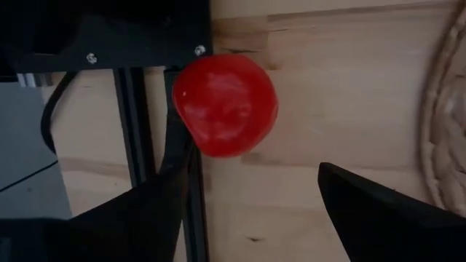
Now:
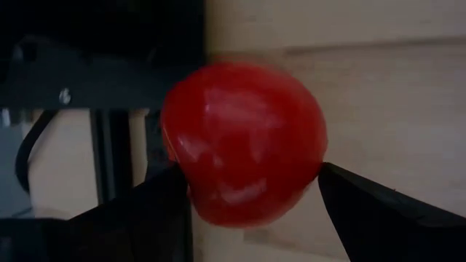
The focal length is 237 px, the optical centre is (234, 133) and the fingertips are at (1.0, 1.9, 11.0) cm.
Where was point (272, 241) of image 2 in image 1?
[263, 161]
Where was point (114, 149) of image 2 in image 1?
[136, 101]
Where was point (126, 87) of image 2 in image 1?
[147, 48]
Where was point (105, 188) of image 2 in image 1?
[132, 134]
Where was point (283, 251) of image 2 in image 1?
[271, 167]
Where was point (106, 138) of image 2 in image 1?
[129, 92]
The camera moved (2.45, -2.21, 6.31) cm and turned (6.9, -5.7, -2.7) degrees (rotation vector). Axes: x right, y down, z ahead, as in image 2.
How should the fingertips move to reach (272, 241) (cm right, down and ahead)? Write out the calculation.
Match in image 1: (263, 161)
Lens distortion: small
Without the rotation = (263, 161) rotated by (-6.9, 5.7, 2.7) degrees = (286, 193)
Parallax in y = 193 - 241 = -48 px
Pixels from centre = 193 - 133 = 60 px
Depth = (focal length · move down - pixels from centre · move ahead) / parallax = (237 · (-2.21) - 60 · 6.31) / (-48) = (-523.77 - 378.6) / (-48) = -902.37 / (-48) = 18.8 cm
Right of the camera = (x - centre x) · depth / focal length = (272 - 234) · 18.8 / 237 = 3.0 cm
Down from the camera = (y - centre y) · depth / focal length = (241 - 133) · 18.8 / 237 = 8.6 cm
Offset = (right, down, depth) - fingertips = (3.0, 8.6, 18.8) - (1.0, 1.9, 11.0) = (2.0, 6.7, 7.8) cm
Between the fingers? no
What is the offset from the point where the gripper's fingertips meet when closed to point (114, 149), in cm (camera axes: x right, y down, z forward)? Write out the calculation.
Match in image 1: (136, 101)
Lens distortion: small
Without the rotation = (136, 101) rotated by (-6.9, 5.7, 2.7) degrees = (164, 127)
Parallax in x = 164 - 114 = 50 px
Pixels from centre = 164 - 234 = -70 px
Depth = (focal length · move right - pixels from centre · move ahead) / parallax = (237 · 2.45 - (-70) · 6.31) / 50 = (580.65 - (-441.7)) / 50 = 1022.35 / 50 = 20.4 cm
Right of the camera = (x - centre x) · depth / focal length = (114 - 234) · 20.4 / 237 = -10.3 cm
Down from the camera = (y - centre y) · depth / focal length = (149 - 133) · 20.4 / 237 = 1.4 cm
Offset = (right, down, depth) - fingertips = (-10.3, 1.4, 20.4) - (1.0, 1.9, 11.0) = (-11.3, -0.5, 9.4) cm
Between the fingers? no
